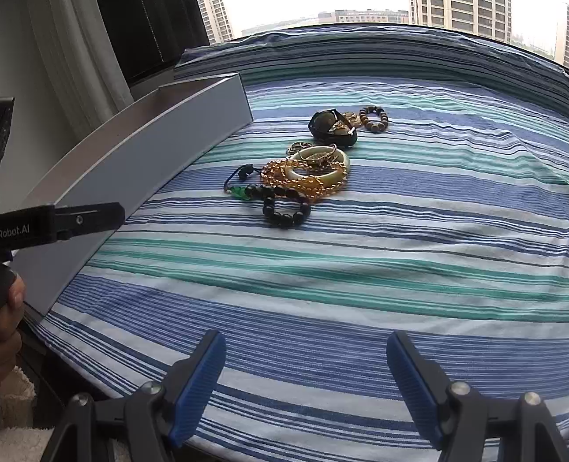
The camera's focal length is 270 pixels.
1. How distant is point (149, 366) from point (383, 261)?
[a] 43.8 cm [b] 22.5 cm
b
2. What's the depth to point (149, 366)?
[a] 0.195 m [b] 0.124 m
a
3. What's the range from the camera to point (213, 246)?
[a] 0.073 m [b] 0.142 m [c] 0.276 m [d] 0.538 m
c
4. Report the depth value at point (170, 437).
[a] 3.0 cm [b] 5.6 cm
b
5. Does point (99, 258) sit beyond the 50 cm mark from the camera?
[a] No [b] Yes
a
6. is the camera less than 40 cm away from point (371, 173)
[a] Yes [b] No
a
